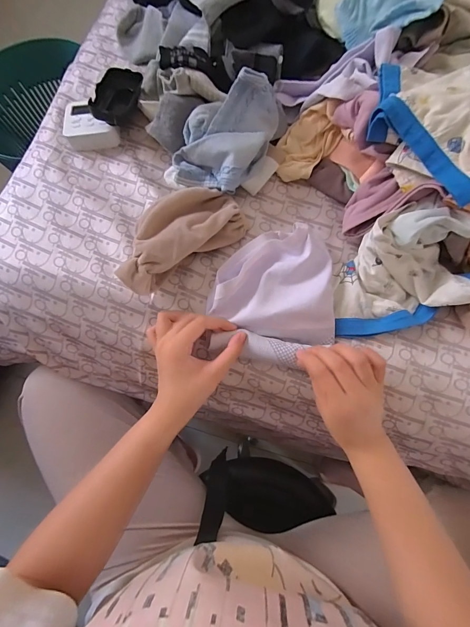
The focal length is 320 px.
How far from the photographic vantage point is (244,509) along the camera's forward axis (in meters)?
0.566

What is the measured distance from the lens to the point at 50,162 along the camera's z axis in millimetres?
457

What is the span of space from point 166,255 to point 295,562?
0.349m

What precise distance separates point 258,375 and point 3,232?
1.292 feet

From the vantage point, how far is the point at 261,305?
38.5 centimetres

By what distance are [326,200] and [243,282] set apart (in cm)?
17.4

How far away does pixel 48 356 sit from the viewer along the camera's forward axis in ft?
1.525

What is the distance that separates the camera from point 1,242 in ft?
1.411

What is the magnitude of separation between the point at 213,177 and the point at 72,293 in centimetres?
24.0

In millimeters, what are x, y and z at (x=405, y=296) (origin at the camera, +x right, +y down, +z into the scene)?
(215, -21, 403)

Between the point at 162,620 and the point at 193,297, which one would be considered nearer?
the point at 162,620

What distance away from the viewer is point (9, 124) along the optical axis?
846mm

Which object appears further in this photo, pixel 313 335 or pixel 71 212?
pixel 71 212

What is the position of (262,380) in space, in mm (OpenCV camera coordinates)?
(36, 86, 411)

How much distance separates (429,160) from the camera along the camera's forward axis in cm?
33.4

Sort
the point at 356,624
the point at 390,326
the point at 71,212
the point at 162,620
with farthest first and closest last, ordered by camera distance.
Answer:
the point at 71,212 → the point at 390,326 → the point at 356,624 → the point at 162,620

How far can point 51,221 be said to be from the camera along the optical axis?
1.429 feet

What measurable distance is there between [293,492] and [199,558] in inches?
14.63

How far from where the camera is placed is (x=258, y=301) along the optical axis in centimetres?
38.7

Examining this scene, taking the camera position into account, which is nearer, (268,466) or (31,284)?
(31,284)

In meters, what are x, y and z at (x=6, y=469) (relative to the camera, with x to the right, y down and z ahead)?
(-0.677, 0.461, 0.946)

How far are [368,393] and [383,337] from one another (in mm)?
93

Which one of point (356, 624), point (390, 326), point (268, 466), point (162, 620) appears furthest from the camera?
point (268, 466)
